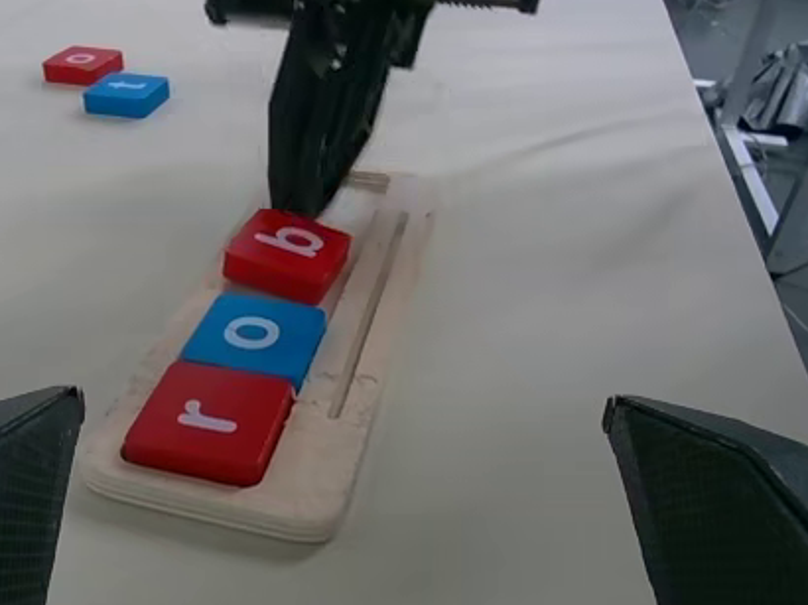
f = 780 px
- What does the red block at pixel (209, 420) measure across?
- ~0.034 metres
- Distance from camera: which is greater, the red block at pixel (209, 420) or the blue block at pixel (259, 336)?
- the blue block
